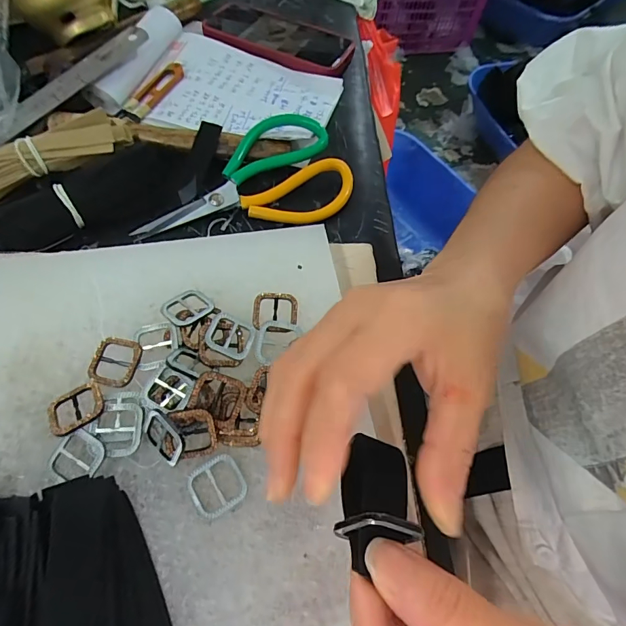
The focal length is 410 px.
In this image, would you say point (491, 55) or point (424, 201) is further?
point (491, 55)

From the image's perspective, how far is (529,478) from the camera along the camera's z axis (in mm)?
297

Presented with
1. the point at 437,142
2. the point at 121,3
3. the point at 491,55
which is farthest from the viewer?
the point at 491,55

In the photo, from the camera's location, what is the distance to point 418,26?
1.823 meters

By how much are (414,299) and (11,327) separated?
246 mm

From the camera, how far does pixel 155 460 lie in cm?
22.4

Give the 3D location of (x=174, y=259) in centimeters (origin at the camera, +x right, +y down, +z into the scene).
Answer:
(-9.4, -3.7, 27.9)

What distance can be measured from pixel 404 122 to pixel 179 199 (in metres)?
1.503

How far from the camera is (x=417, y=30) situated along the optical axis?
1841 mm

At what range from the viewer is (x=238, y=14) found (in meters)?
0.471

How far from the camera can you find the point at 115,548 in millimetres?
198

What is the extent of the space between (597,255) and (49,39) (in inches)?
21.07

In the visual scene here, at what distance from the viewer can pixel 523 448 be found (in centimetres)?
30.5

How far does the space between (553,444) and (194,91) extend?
0.439m

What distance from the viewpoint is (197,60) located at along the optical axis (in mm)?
431

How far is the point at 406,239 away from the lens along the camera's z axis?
132.1cm

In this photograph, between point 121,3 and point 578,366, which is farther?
point 121,3

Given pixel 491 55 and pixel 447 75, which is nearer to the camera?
pixel 447 75

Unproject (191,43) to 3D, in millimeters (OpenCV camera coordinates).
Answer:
(-131, -292, 443)

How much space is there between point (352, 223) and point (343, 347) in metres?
0.230

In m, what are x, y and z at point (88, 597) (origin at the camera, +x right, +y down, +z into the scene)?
(-0.101, 0.128, 0.184)

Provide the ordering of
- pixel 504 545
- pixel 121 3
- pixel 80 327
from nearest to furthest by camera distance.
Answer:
1. pixel 80 327
2. pixel 504 545
3. pixel 121 3

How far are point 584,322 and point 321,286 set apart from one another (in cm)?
15.8
